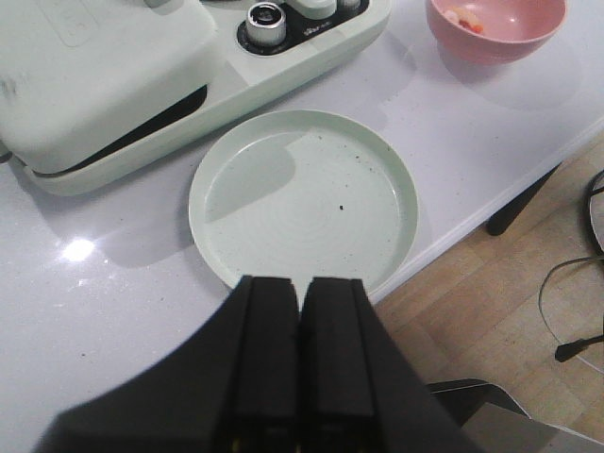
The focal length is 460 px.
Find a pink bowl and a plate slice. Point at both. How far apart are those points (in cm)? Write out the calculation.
Pink bowl: at (519, 25), depth ≈ 48.3 cm
Plate slice: at (300, 195), depth ≈ 39.2 cm
Offset in the image plane ≈ 28.8 cm
Depth offset = 48.3 - 39.2 = 9.1 cm
Straight-line distance = √(offset in the image plane² + depth offset²) = √(28.8² + 9.1²) = 30.2 cm
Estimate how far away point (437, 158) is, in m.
0.423
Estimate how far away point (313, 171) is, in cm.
40.4
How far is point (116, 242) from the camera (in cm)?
37.0
